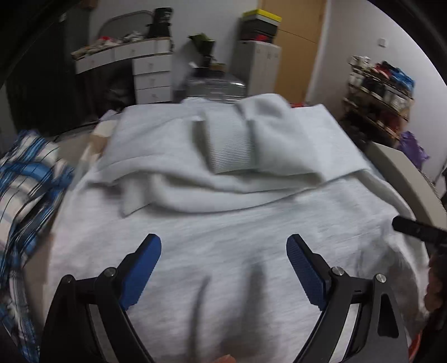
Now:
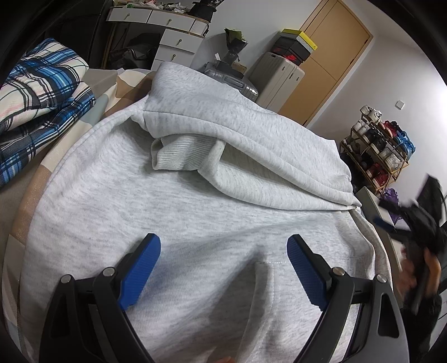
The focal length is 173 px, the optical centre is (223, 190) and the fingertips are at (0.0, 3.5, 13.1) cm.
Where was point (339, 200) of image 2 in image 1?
[337, 170]
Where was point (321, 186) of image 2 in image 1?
[309, 163]
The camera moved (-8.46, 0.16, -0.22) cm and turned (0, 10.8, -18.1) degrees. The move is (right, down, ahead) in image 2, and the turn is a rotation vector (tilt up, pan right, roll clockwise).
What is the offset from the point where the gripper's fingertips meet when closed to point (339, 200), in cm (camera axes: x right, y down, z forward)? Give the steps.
Same point in image 1: (337, 170)
Lens distortion: too large to triangulate
Estimated depth ≈ 27.6 cm
Right of the camera ≈ 22.1 cm
Down from the camera ≈ 1.8 cm
Offset = (right, down, depth) - fingertips = (22.1, 1.8, 27.6) - (0.0, 3.5, 13.1) = (22.1, -1.7, 14.5) cm
Between the fingers? no
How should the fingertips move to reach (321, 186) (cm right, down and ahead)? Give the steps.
Same point in image 1: (309, 163)
Lens distortion: too large to triangulate
Estimated depth ≈ 25.2 cm
Right of the camera ≈ 16.2 cm
Down from the camera ≈ -0.7 cm
Offset = (right, down, depth) - fingertips = (16.2, -0.7, 25.2) - (0.0, 3.5, 13.1) = (16.2, -4.2, 12.1) cm
Between the fingers? no
